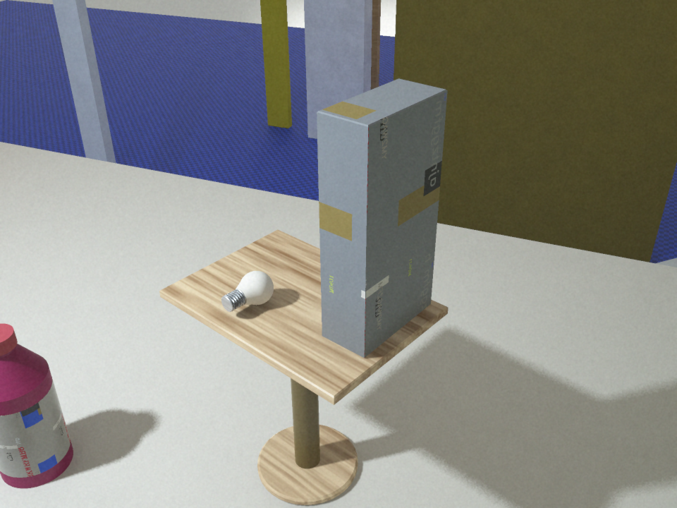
point-to-point distance the bulb at (249, 291)–the box at (378, 209): 14.3 centimetres
the box at (378, 209) camera range: 43.7 centimetres
more distant of the spot at (133, 188) / the spot at (669, 329): The spot at (133, 188)
the bulb at (249, 291) camera depth: 52.9 centimetres
